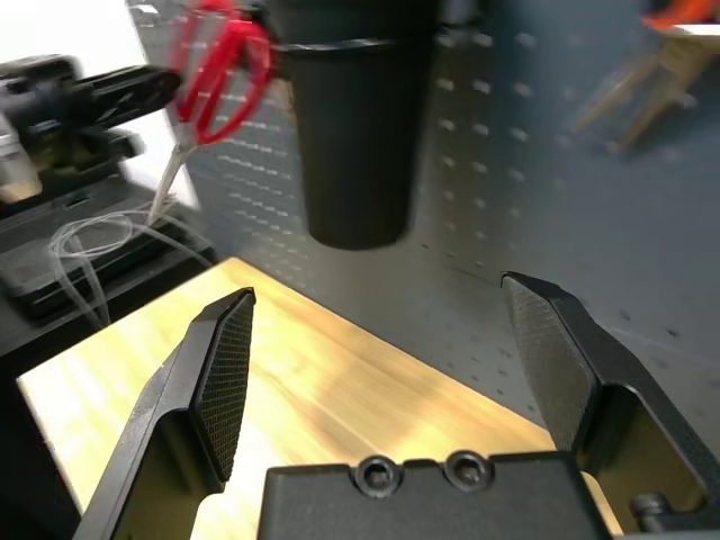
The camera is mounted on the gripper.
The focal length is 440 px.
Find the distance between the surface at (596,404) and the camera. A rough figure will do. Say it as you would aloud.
eight centimetres
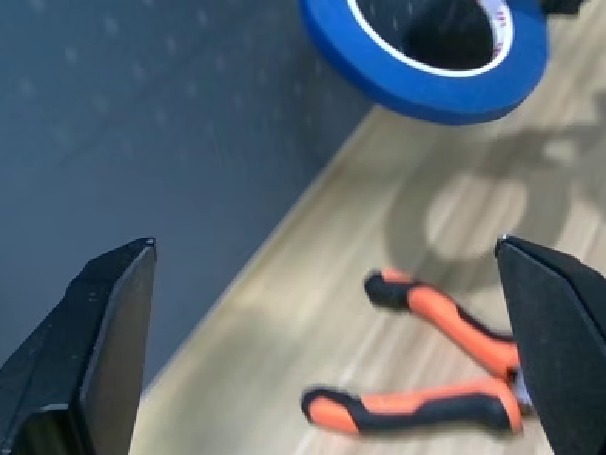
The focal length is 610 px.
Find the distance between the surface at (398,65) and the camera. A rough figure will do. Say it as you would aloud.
twenty-four centimetres
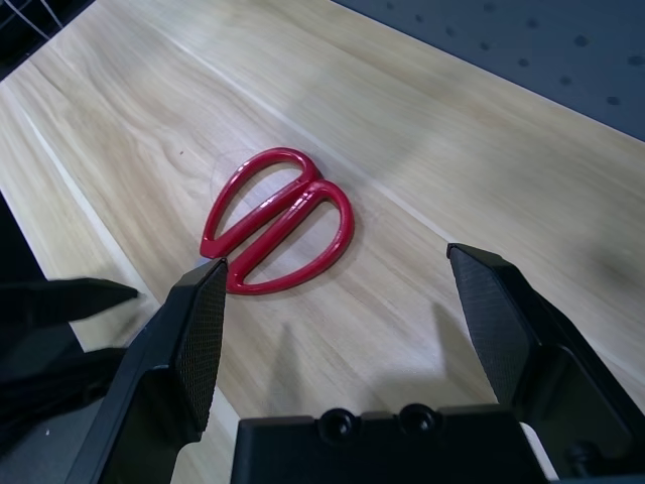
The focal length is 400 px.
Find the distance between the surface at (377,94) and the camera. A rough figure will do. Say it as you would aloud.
twenty-four centimetres
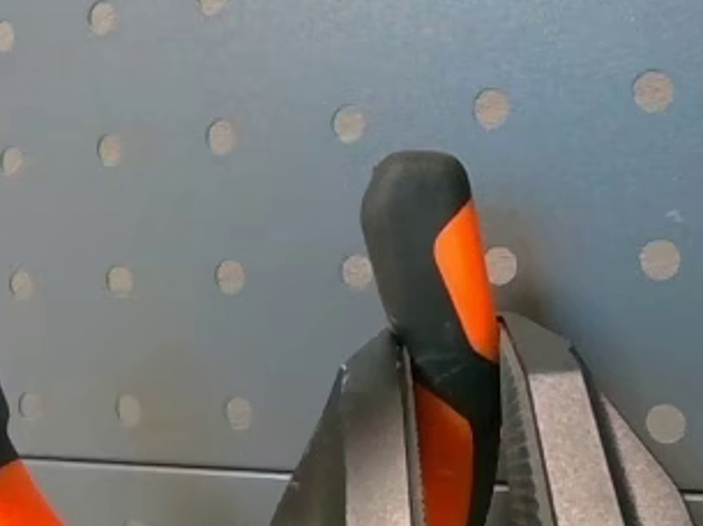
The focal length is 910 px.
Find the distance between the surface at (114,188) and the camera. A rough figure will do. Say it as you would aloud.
twenty centimetres
